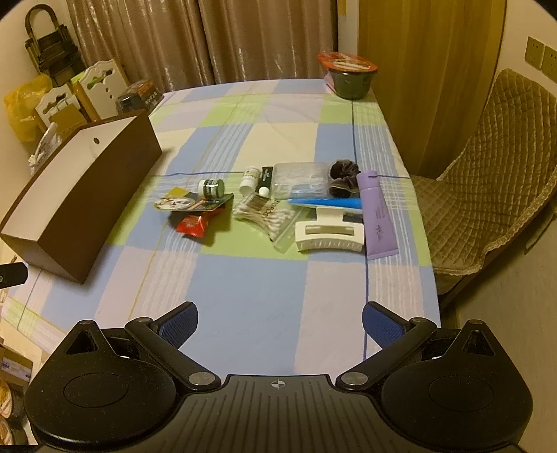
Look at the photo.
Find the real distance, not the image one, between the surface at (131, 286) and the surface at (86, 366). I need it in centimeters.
~32.2 centimeters
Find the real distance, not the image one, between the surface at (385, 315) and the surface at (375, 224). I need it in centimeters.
~22.6 centimeters
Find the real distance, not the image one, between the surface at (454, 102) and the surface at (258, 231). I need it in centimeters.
~85.0 centimeters
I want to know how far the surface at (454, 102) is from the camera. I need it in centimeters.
~65.5 centimeters
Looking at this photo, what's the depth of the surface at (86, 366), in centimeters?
~5.0 centimeters
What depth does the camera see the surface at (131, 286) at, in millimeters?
~329 millimeters
